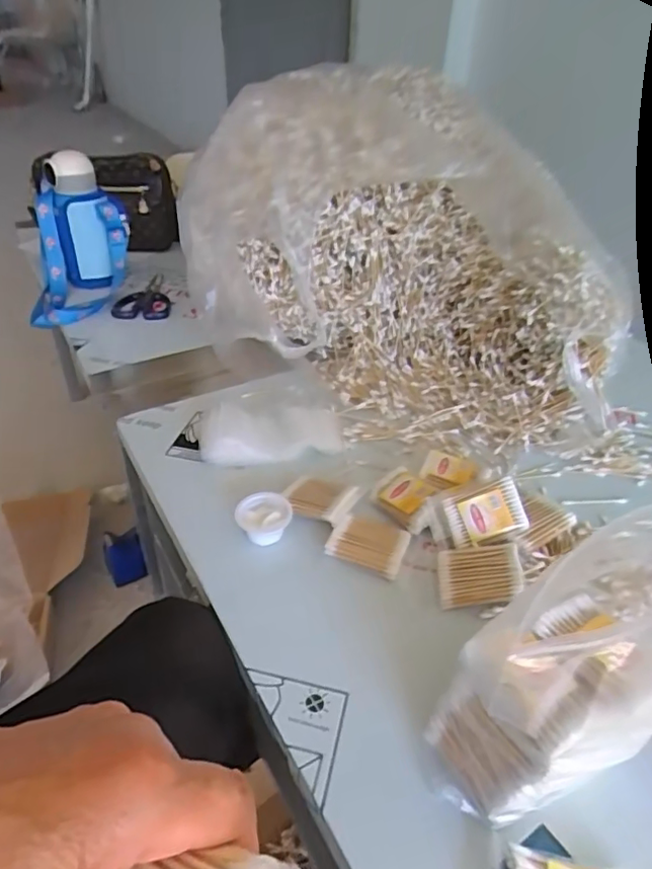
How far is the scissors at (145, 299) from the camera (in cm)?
98.2
